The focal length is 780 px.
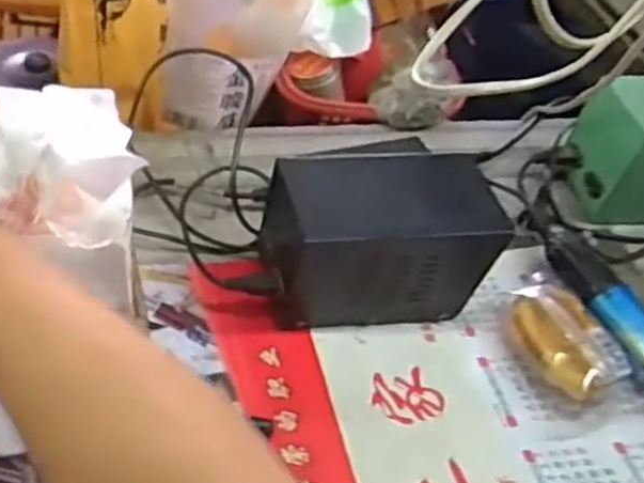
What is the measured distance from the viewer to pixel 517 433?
0.60m

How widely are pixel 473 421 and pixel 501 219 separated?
0.501ft

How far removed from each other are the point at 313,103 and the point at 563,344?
37.2cm

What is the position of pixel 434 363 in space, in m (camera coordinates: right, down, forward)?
(0.085, 0.097, 0.636)

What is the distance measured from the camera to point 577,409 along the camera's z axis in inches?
24.45

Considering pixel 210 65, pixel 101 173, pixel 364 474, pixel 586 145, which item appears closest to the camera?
pixel 101 173

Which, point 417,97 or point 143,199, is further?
point 417,97

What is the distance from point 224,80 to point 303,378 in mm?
310

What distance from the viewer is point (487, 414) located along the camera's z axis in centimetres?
60.8

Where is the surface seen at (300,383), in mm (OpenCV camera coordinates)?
(-17, 106, 587)

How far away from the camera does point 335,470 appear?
54.0 cm

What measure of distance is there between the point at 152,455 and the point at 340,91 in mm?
676

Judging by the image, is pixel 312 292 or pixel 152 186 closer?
pixel 312 292

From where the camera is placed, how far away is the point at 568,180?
0.83 metres

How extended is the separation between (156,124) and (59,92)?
317 mm

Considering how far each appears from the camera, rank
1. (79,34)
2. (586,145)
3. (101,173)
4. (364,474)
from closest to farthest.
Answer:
(101,173) → (364,474) → (79,34) → (586,145)

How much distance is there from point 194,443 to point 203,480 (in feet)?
0.04

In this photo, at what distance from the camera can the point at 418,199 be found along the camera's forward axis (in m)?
0.60

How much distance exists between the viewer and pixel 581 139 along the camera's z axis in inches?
32.54

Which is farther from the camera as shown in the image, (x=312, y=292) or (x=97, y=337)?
(x=312, y=292)

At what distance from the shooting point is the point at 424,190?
604 mm

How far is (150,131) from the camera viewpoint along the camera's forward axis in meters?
0.76

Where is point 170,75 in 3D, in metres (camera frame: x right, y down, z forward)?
(-0.145, -0.159, 0.734)
